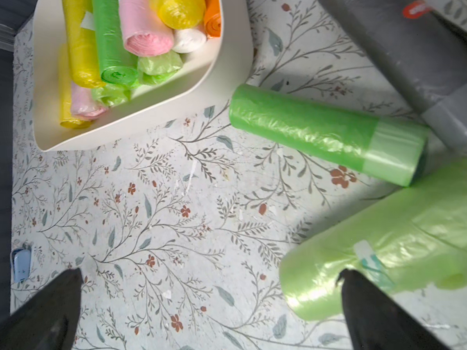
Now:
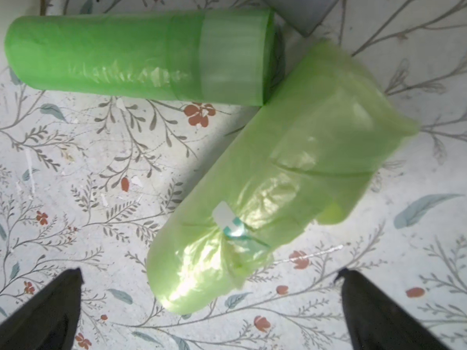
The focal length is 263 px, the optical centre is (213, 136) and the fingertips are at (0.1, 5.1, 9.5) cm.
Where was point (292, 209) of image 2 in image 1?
[422, 263]
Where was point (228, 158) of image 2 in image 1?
[370, 213]
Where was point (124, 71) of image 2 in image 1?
[310, 135]
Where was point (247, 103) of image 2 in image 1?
[395, 181]
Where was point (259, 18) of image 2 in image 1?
[420, 131]
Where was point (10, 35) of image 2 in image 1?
[236, 93]
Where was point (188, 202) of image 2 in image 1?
[327, 235]
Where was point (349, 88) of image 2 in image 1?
out of view
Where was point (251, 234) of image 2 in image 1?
[383, 270]
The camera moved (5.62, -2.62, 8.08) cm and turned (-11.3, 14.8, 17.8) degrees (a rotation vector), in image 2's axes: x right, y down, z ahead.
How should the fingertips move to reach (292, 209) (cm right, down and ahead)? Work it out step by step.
Match in image 1: (422, 263)
Lens distortion: small, but non-square pixels can throw off triangulation
Depth ≈ 10.7 cm
Right of the camera ≈ 3.2 cm
Down from the camera ≈ 2.8 cm
Offset = (right, down, depth) − fingertips = (3.2, 2.8, 10.7) − (0.1, 5.1, 9.5) = (3.1, -2.3, 1.2) cm
Would closing now pinch that exact spot? no
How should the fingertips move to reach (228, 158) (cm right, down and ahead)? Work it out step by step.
Match in image 1: (370, 213)
Lens distortion: small
Corrected for the turn = (370, 213) rotated by (11.3, -14.8, -17.8) degrees = (293, 119)
Disparity in x = 293 − 228 = 65 px
Pixels from centre = 293 − 213 = 80 px
Depth = (focal length × move right − pixels from centre × move ahead) / disparity = (263 × 5.62 − 80 × 8.08) / 65 = (1478.06 − 646.4) / 65 = 831.66 / 65 = 12.8 cm
Right of the camera = (x − centre x) × depth / focal length = (228 − 213) × 12.8 / 263 = 0.7 cm
Down from the camera = (y − centre y) × depth / focal length = (158 − 136) × 12.8 / 263 = 1.1 cm
Offset = (right, down, depth) − fingertips = (0.7, 1.1, 12.8) − (0.1, 5.1, 9.5) = (0.6, -4.0, 3.3) cm
Would closing now pinch that exact spot? no
